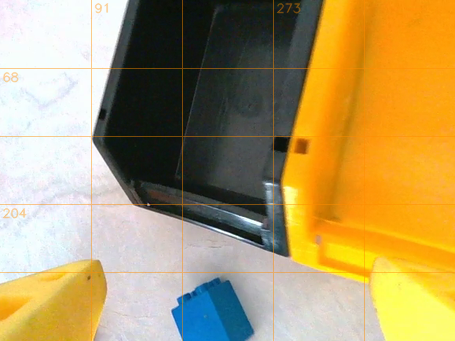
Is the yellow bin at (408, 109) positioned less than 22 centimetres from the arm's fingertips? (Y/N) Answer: Y
